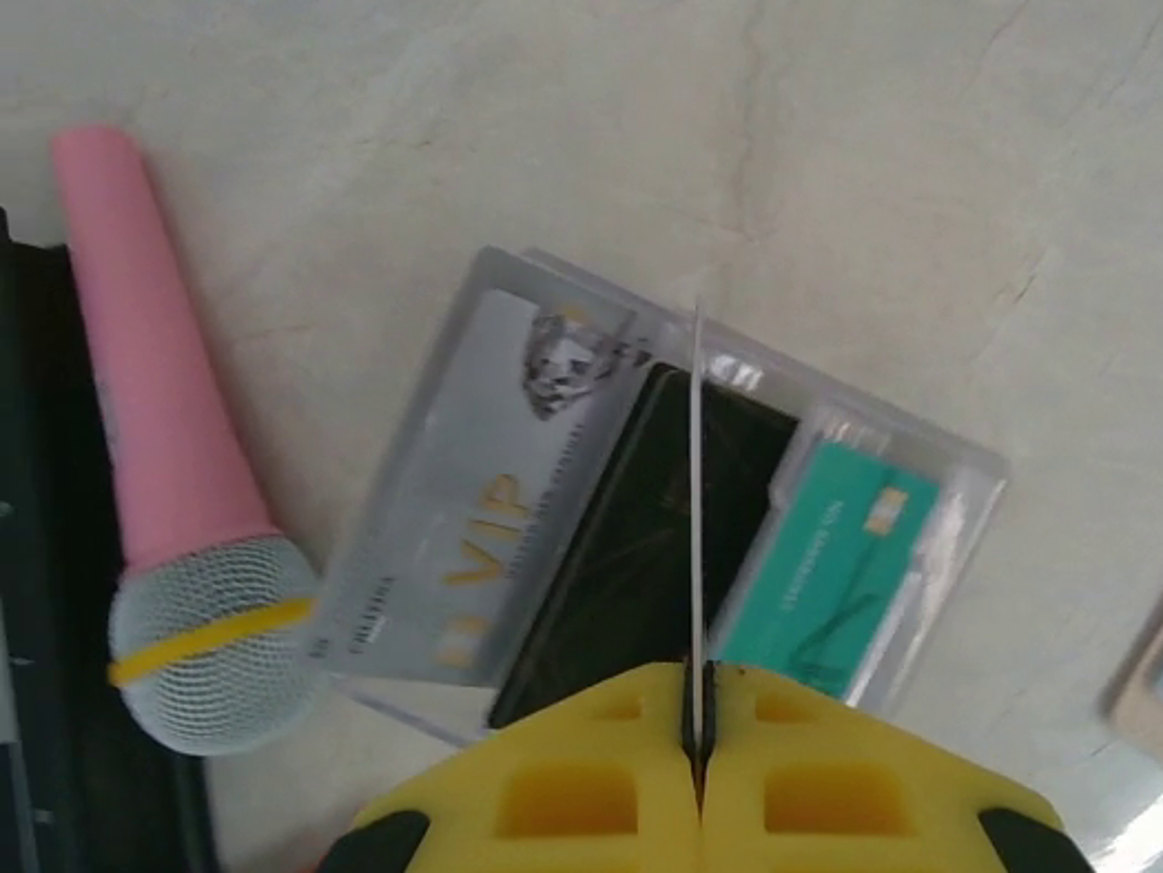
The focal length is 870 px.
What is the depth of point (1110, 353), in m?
0.217
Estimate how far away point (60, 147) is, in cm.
24.3
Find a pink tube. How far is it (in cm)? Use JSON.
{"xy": [189, 495], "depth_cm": 22.0}
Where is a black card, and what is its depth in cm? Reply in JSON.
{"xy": [612, 617], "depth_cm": 18.7}
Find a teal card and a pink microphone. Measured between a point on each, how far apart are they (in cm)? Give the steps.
Teal card: at (834, 568), depth ≈ 19.5 cm
Pink microphone: at (213, 674), depth ≈ 20.5 cm
Offset across the image ≈ 14.8 cm
Depth offset = 20.5 − 19.5 = 1.0 cm
Straight-line distance = √(offset across the image² + depth offset²) = √(14.8² + 1.0²) = 14.8 cm
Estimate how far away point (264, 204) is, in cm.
25.7
